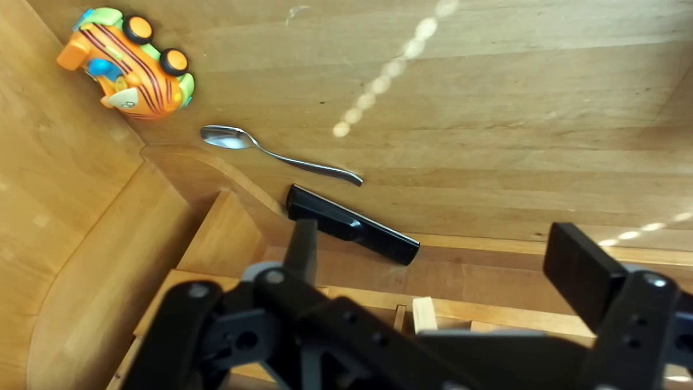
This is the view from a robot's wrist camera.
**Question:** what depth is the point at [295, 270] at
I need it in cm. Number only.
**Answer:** 12.4

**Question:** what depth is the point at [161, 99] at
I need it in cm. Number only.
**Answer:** 44.7

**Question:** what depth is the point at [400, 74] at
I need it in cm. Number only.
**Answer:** 40.3

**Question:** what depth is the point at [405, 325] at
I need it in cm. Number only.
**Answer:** 42.0

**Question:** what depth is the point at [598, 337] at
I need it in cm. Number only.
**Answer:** 8.7

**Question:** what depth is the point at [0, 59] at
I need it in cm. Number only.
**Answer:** 44.0

